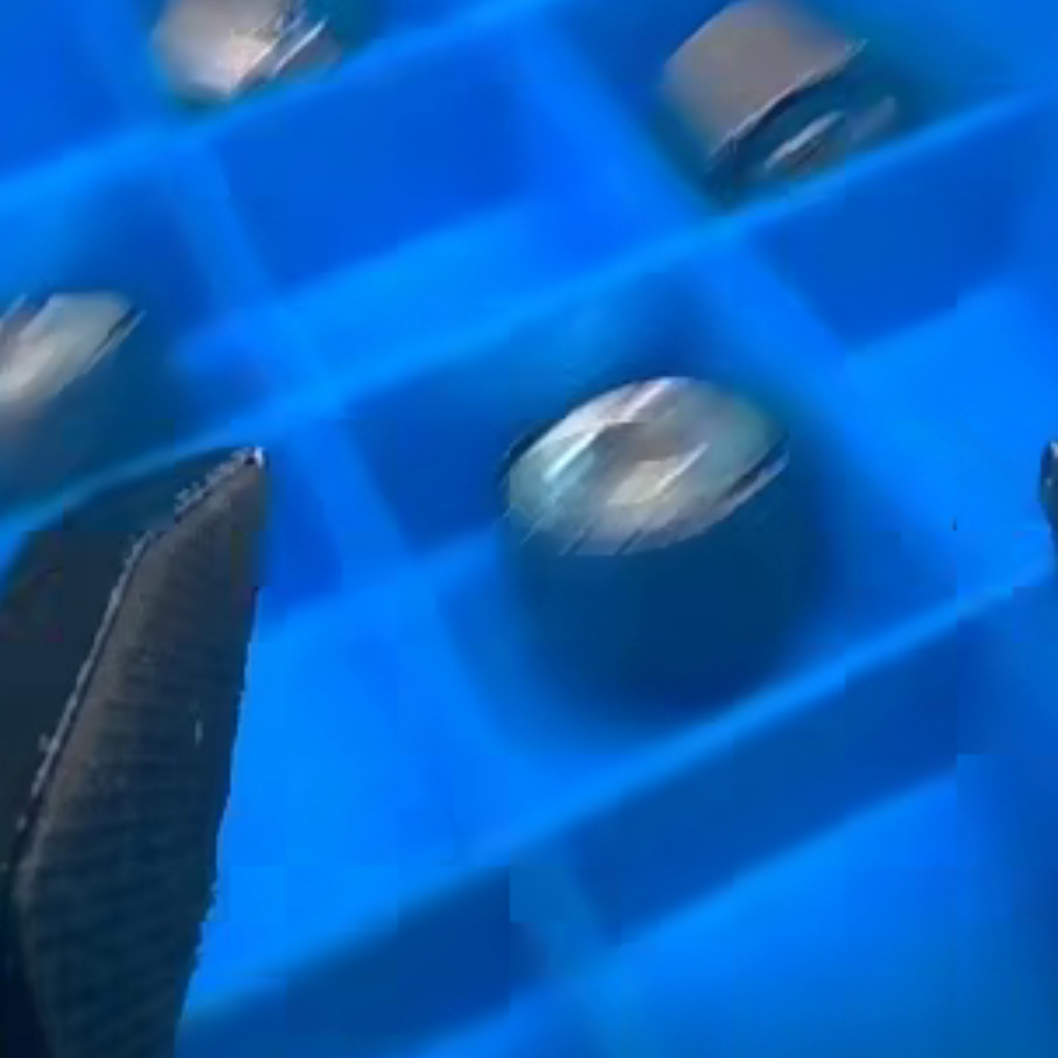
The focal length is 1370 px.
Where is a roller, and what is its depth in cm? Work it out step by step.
Location: (640, 487)
Edges: (520, 594), (812, 497)
Span in pixels = sqrt((812 - 520)^2 + (594 - 497)^2) = 308 px
Actual span ≈ 3.4 cm
Depth = focal length * actual span / span in pixels = 1370 * 3.4 / 308 = 15.1 cm
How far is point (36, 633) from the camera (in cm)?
7.2
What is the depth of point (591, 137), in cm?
18.3
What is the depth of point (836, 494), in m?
0.149
